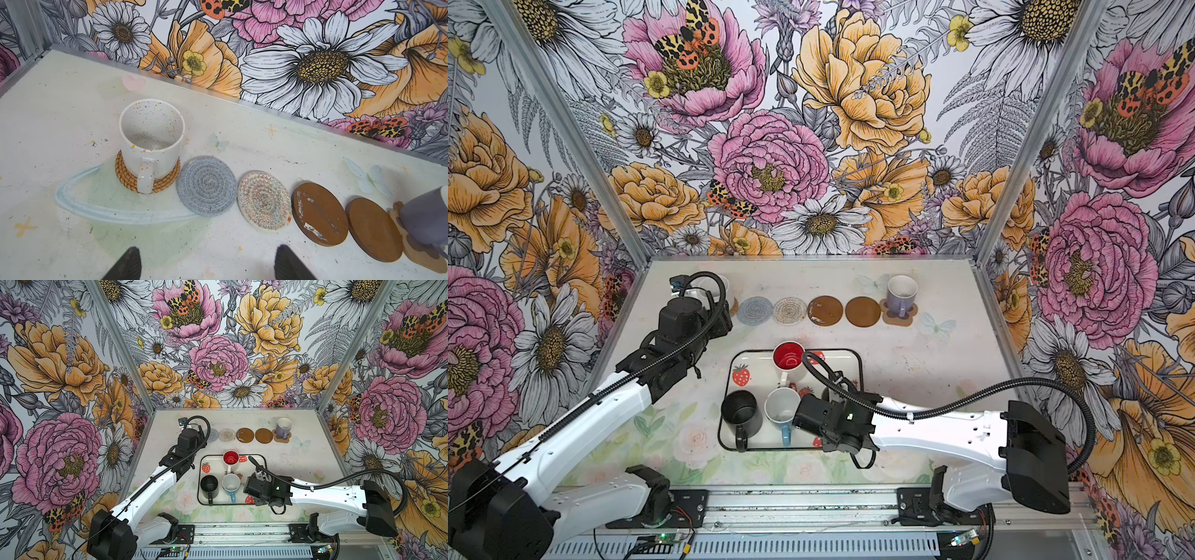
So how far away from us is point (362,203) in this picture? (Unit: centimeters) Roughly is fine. Around 44 cm
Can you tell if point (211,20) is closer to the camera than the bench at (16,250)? No
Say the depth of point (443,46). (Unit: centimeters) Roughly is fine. Around 44 cm
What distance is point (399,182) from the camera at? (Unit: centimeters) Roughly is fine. Around 54 cm
